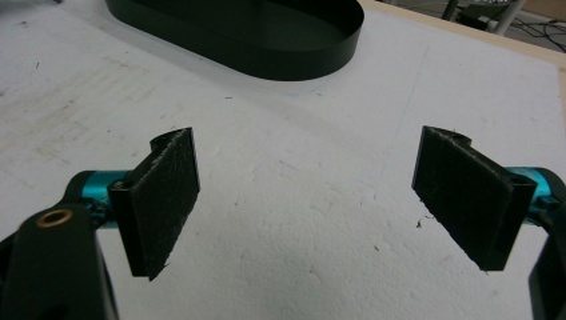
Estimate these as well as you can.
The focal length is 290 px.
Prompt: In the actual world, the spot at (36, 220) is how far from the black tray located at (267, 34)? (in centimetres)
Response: 28.2

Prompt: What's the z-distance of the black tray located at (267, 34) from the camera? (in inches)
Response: 11.9

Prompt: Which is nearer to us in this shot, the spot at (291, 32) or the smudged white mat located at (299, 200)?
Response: smudged white mat located at (299, 200)

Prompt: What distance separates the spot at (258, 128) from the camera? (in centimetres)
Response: 21.6

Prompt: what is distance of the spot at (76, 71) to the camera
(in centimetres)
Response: 24.6

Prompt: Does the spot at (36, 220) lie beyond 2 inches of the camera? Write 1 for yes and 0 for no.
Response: 1

